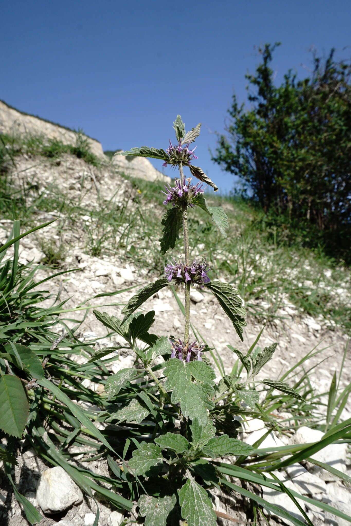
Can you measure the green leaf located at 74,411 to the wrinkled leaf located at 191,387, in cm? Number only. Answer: 11.1
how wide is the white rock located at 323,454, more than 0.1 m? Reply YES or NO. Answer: NO
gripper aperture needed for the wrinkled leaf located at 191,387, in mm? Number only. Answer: 35
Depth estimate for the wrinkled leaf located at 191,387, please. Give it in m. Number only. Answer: 0.235
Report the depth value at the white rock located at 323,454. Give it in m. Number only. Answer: 0.368
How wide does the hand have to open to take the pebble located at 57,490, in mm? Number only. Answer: 37
